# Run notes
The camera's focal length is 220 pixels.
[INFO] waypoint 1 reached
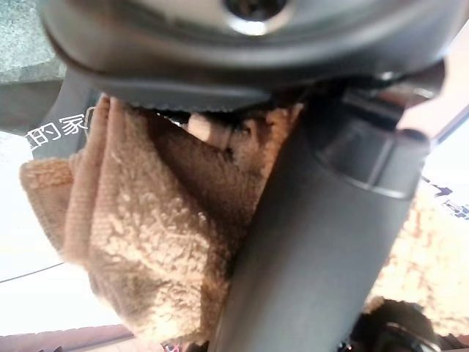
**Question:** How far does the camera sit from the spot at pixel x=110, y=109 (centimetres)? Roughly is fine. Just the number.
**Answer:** 7

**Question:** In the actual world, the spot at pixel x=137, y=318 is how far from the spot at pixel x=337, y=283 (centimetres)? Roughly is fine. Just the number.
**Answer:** 7

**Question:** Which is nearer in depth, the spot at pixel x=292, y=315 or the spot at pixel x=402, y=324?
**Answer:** spot at pixel x=292, y=315

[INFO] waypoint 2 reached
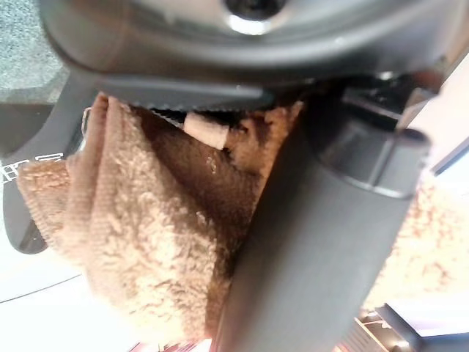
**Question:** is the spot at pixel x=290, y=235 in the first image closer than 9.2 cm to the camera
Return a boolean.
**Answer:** true

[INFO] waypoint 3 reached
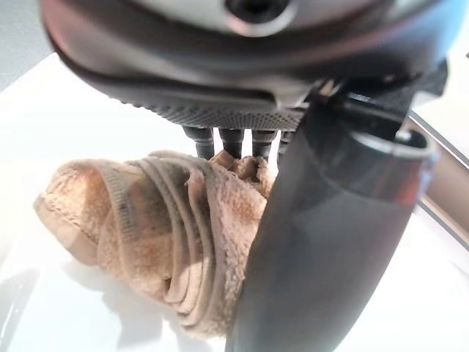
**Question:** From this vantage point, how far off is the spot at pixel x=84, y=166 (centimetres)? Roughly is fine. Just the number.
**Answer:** 10

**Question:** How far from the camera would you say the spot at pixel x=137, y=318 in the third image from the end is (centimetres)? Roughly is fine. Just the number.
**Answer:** 8

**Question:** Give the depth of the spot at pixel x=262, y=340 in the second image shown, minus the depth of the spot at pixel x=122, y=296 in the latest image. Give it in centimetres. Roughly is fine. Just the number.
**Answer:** -4

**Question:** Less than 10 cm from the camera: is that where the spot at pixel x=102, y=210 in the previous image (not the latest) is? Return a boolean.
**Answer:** true

